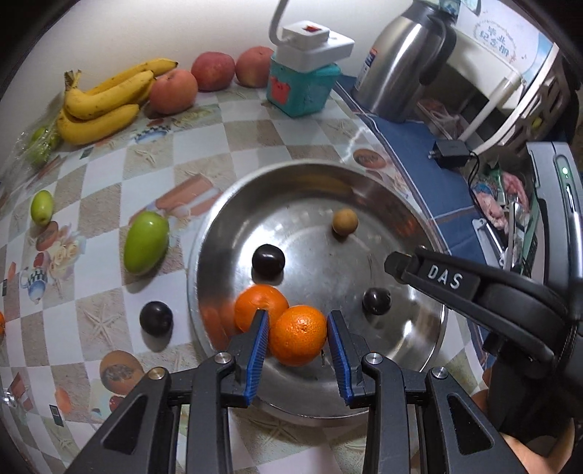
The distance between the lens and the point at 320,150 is 26.0 cm.
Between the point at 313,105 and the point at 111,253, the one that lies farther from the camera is the point at 313,105.
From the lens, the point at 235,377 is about 6.9 cm away.
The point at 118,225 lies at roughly 17.5 cm from the camera.
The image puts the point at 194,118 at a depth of 24.1 cm.
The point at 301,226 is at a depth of 21.5 cm.
